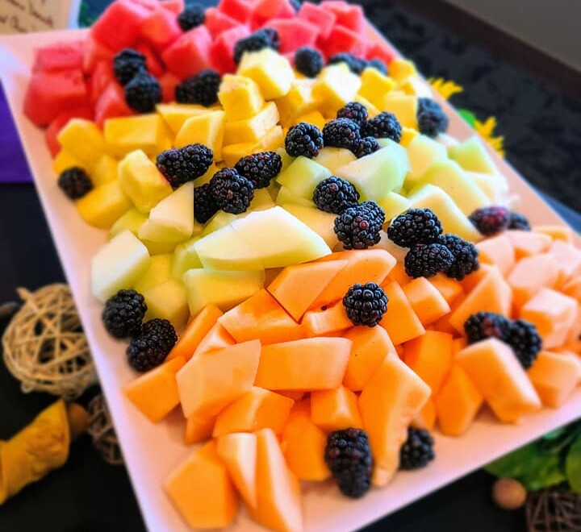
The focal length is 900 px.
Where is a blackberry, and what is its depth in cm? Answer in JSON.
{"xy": [349, 461], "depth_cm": 35.1}
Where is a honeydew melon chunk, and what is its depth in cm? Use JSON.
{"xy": [220, 288], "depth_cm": 39.1}
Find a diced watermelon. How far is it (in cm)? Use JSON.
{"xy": [189, 53], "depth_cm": 48.5}
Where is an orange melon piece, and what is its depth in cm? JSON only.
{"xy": [390, 413], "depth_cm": 36.2}
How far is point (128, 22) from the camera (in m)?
0.489
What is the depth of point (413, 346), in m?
0.387
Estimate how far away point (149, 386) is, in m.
0.376
